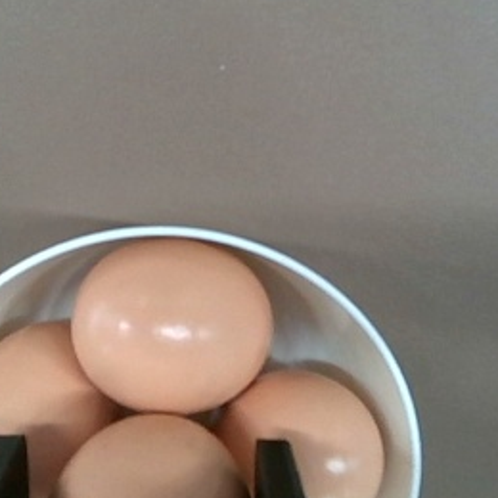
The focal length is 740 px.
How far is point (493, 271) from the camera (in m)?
0.21
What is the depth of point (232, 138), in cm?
19.8
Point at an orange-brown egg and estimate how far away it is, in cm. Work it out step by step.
Position in the image: (303, 407)
Endpoints: (232, 403), (381, 473)
Apparent size = sqrt((381 - 232)^2 + (473 - 403)^2) = 165 px
Actual size ≈ 3.7 cm
Depth = focal length * actual size / apparent size = 740 * 3.7 / 165 = 16.6 cm
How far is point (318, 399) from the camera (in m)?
0.17
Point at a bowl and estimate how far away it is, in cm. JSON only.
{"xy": [324, 334], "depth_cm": 18.1}
